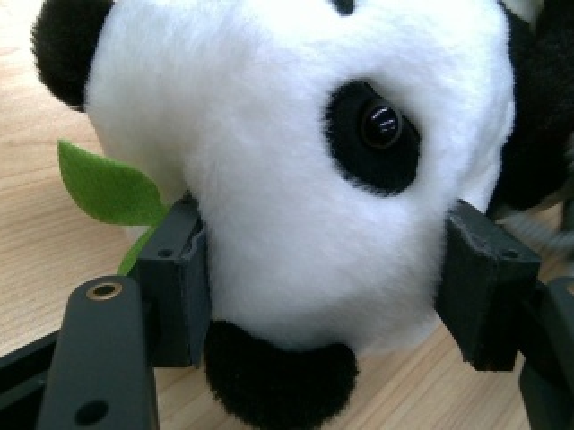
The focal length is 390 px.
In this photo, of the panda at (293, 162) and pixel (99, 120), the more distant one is pixel (99, 120).
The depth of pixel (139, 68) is 8.4 centimetres.
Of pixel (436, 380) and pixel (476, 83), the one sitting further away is pixel (436, 380).
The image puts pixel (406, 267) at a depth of 7.9 centimetres.
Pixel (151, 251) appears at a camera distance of 7.1 centimetres.
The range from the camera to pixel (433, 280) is 8.3 centimetres.
